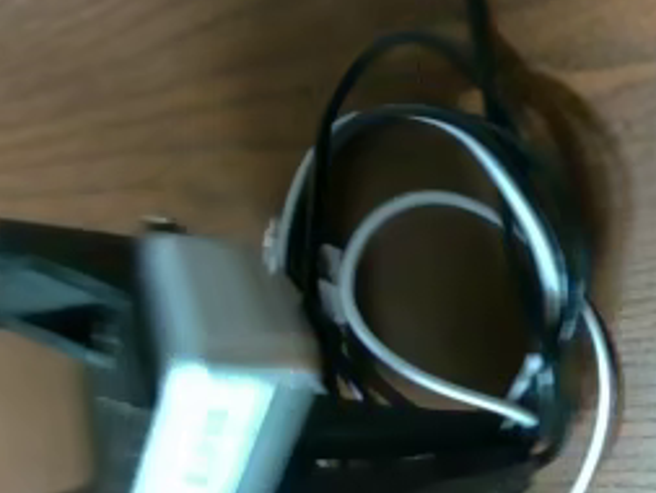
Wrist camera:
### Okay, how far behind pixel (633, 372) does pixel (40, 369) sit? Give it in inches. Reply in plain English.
With pixel (633, 372) set to zero depth, pixel (40, 369) sits at 10.0in.

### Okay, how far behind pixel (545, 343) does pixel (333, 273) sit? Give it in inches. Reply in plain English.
With pixel (545, 343) set to zero depth, pixel (333, 273) sits at 2.4in.

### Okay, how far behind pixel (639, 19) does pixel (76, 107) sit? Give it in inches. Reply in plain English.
With pixel (639, 19) set to zero depth, pixel (76, 107) sits at 7.4in.

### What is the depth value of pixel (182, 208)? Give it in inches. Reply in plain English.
In this image, the depth of pixel (182, 208) is roughly 14.0in.

